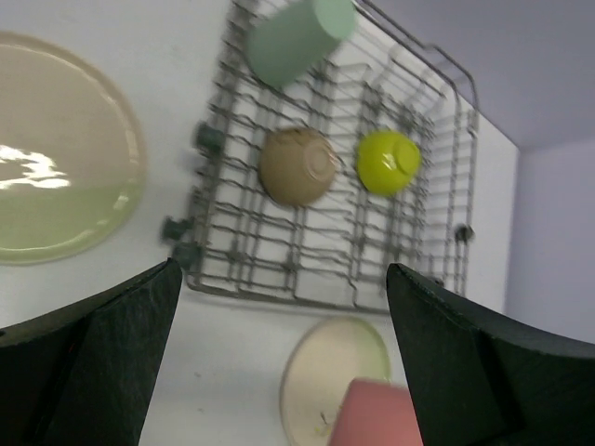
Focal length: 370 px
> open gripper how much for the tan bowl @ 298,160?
9.9 centimeters
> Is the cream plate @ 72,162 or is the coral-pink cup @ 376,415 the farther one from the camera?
the cream plate
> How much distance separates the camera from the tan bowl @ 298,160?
44.2 centimeters
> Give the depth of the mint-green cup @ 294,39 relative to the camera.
40.5 centimeters
